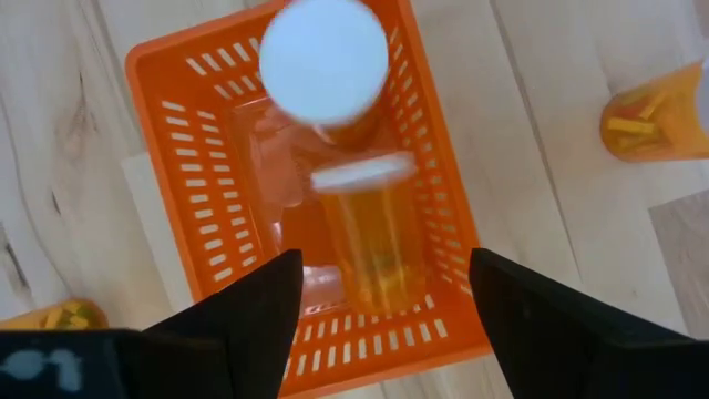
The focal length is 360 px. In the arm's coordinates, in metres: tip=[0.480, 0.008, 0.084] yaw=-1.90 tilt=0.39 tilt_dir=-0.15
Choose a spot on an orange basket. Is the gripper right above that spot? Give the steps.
Orange basket: at (193, 68)
Spot straight below the gripper: (388, 249)
Error right in the image ≈ -0.084 m
Error up in the image ≈ 0.079 m
Image right, in the arm's axes = (cos(yaw), sin(yaw)) = (cos(-1.90), sin(-1.90)) = (-0.323, -0.946)
Image up, in the arm's axes = (-sin(yaw), cos(yaw)) = (0.946, -0.323)
Move = error right · image right + error up · image up = -0.084 · (-0.323, -0.946) + 0.079 · (0.946, -0.323) = (0.102, 0.054) m
New position = tip + move = (0.480, 0.008) + (0.102, 0.054) = (0.582, 0.062) m
Length of the move = √(0.102² + 0.054²) = 0.115 m
Lined up (within 0.02 m)? 0.115 ≥ 0.02, so no
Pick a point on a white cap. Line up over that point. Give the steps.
White cap: at (324, 55)
Spot straight below the gripper: (388, 249)
Error right in the image ≈ -0.023 m
Error up in the image ≈ 0.070 m
Image right, in the arm's axes = (cos(yaw), sin(yaw)) = (cos(-1.90), sin(-1.90)) = (-0.323, -0.946)
Image up, in the arm's axes = (-sin(yaw), cos(yaw)) = (0.946, -0.323)
Move = error right · image right + error up · image up = -0.023 · (-0.323, -0.946) + 0.070 · (0.946, -0.323) = (0.074, -0.001) m
New position = tip + move = (0.480, 0.008) + (0.074, -0.001) = (0.554, 0.007) m
Length of the move = √(0.074² + (-0.001)²) = 0.074 m
Lined up to begin with (within 0.02 m)? 0.074 ≥ 0.02, so no
